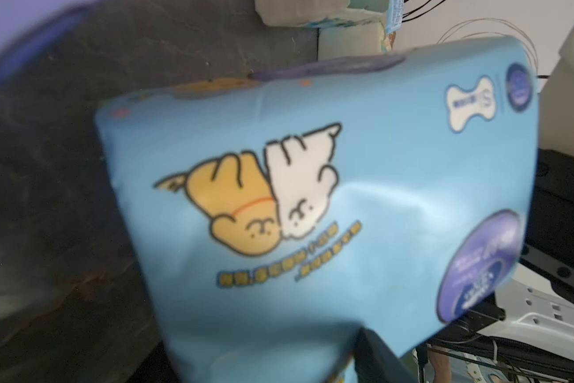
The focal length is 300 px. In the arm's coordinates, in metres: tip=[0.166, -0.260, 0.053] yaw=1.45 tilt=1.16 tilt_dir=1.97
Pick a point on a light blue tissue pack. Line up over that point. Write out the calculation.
Light blue tissue pack: at (324, 191)
Spot straight below the gripper: (273, 340)
Error right in the image ≈ -0.021 m, after correcting for the viewing angle (in raw pixels, the point is right of the landing spot)
Error up in the image ≈ 0.047 m
Image right, in the arm's axes = (cos(yaw), sin(yaw)) = (cos(1.45), sin(1.45)) = (0.121, 0.993)
Image up, in the arm's axes = (-sin(yaw), cos(yaw)) = (-0.993, 0.121)
Move = error right · image right + error up · image up = -0.021 · (0.121, 0.993) + 0.047 · (-0.993, 0.121) = (-0.049, -0.015) m
Target = tip + move = (0.166, -0.260) + (-0.049, -0.015) = (0.117, -0.275) m
Distance to move = √((-0.049)² + (-0.015)²) = 0.051 m
Already lined up (within 0.02 m)? 0.051 ≥ 0.02, so no
